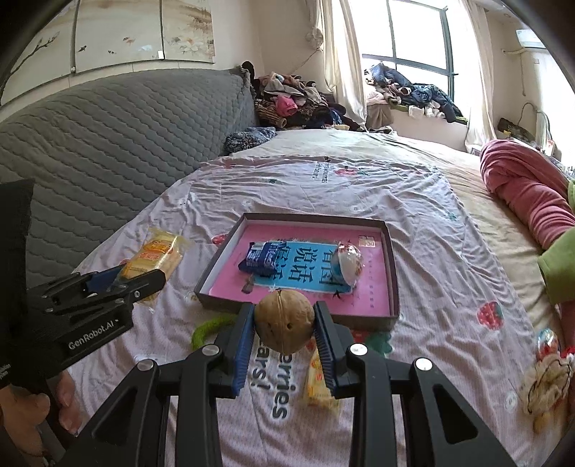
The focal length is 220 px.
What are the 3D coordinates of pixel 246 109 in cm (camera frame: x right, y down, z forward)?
(-28.0, -103.0, 134.0)

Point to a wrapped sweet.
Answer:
(546, 343)

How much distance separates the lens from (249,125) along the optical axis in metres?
1.390

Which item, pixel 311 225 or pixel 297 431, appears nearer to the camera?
pixel 297 431

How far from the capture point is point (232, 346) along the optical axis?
0.272 feet

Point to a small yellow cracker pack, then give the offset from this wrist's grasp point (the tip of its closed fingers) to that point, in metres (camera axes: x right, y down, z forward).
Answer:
(318, 384), offset (0.034, 0.104, 0.072)

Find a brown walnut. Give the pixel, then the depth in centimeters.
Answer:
[285, 320], 10.3 centimeters

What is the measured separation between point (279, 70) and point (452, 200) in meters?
2.454

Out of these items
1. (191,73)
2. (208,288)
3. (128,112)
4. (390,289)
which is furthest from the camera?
(191,73)

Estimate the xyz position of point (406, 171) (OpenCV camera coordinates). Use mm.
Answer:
(436, -291, 675)

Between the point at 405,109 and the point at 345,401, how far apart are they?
2.834m

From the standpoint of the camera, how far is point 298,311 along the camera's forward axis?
10.6 cm

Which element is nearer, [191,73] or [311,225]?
[311,225]

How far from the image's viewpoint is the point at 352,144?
3.423ft

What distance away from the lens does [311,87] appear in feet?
5.455

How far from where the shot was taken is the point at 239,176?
71.9 cm

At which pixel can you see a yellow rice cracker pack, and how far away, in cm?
(158, 255), 18.9 cm

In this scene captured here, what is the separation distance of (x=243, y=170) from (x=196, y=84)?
721 mm

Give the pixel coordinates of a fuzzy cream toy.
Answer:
(546, 388)

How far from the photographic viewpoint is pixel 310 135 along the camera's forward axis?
1264 millimetres

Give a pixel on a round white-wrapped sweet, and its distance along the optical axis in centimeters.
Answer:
[349,264], 31.4 centimeters

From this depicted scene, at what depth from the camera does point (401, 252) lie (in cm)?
37.8

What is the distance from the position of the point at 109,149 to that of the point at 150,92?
0.351 meters
